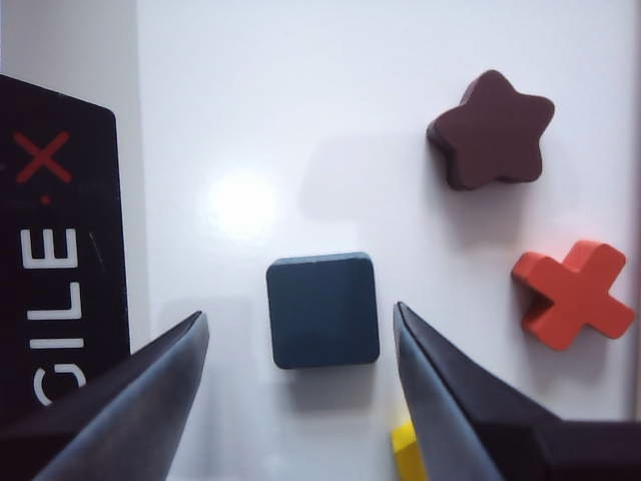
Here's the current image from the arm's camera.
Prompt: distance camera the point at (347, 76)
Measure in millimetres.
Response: 144 millimetres

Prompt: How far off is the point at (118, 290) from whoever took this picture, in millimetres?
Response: 201 millimetres

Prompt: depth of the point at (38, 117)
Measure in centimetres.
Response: 19.2 centimetres

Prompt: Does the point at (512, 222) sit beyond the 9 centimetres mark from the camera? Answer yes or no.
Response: Yes

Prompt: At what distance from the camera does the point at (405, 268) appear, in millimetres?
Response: 149 millimetres

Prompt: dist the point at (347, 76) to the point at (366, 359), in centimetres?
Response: 8.8 centimetres

